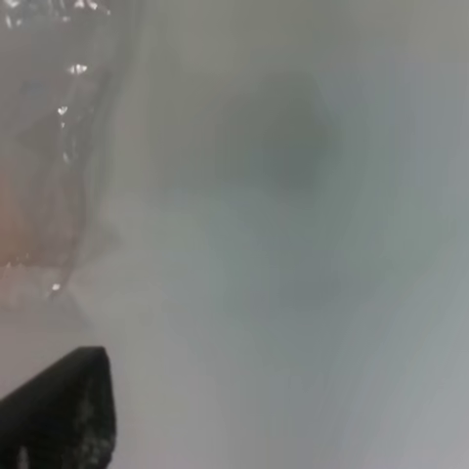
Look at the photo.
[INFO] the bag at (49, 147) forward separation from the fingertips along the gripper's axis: 251 mm.
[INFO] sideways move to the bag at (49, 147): 151 mm left.
